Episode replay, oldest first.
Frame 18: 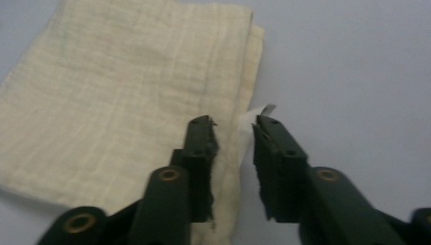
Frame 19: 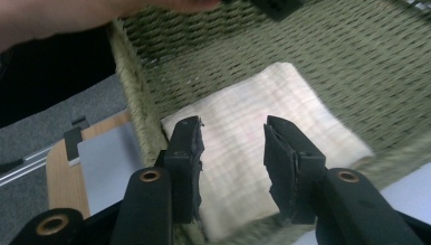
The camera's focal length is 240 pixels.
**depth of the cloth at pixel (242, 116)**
Roughly 23.7 cm.

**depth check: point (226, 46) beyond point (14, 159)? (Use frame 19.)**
No.

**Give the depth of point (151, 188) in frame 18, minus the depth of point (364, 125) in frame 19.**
-17.4 cm.

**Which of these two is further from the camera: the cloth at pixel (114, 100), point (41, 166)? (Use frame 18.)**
The cloth at pixel (114, 100).

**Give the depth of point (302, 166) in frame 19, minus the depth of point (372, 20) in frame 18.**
-10.8 cm.

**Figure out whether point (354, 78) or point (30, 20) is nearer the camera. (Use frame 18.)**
Point (354, 78).

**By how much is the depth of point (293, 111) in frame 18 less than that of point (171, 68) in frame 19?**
16.7 cm.

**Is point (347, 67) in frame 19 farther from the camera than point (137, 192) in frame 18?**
Yes.

